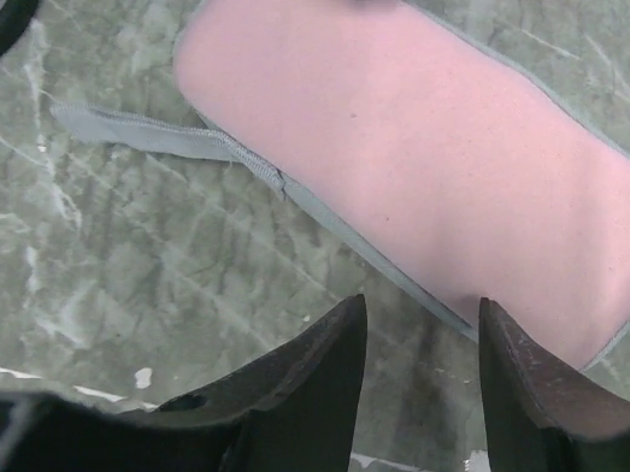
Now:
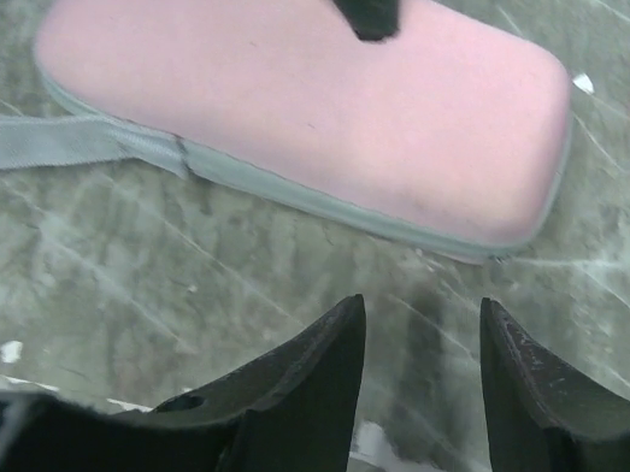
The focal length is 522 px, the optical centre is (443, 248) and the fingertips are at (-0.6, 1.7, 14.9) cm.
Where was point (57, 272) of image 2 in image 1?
[179, 302]
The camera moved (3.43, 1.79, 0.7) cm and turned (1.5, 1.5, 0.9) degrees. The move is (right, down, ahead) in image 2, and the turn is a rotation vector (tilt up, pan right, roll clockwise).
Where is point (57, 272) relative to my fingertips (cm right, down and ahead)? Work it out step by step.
Match in image 1: (179, 302)
Lens distortion: small
With the camera's turn undone = (179, 302) rotated by (-1.5, -1.5, -0.9) degrees = (162, 321)
Shift in x = 162 - 57 = 105 px
Pixels from centre = 162 - 443 = -281 px
Depth = (focal length · move right - pixels from centre · move ahead) / shift = (522 · 3.43 - (-281) · 0.7) / 105 = (1790.46 - (-196.7)) / 105 = 1987.16 / 105 = 18.9 cm
Right of the camera ≈ -14.2 cm
Down from the camera ≈ 0.9 cm
Offset = (right, down, depth) - fingertips = (-14.2, 0.9, 18.9) - (-0.6, 1.7, 14.9) = (-13.6, -0.8, 4.0) cm
Between the fingers? no
